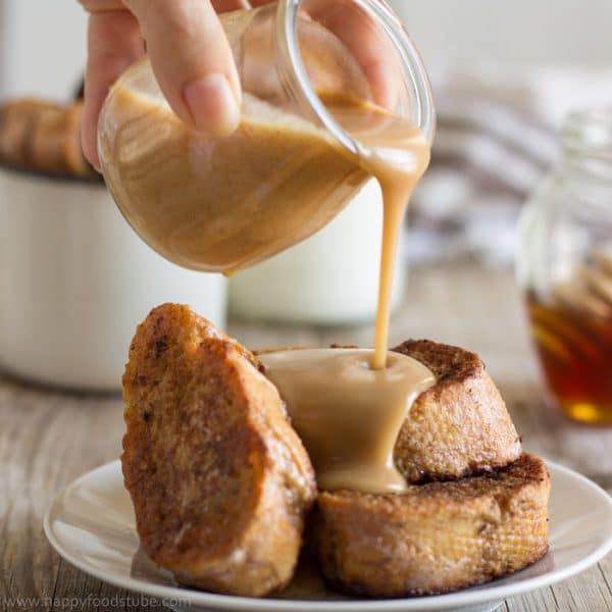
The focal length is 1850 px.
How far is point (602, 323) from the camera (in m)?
0.816
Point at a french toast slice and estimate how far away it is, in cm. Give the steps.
Position in the image: (211, 459)
Endpoints: (164, 306), (254, 594)
Apparent span = √((254 − 164)² + (594 − 306)²) = 302 px
Actual span ≈ 9.0 cm
Depth = focal length × actual span ÷ apparent span = 1850 × 9.0 ÷ 302 = 55.1 cm
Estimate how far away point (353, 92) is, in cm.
60.6
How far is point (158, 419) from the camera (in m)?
0.582
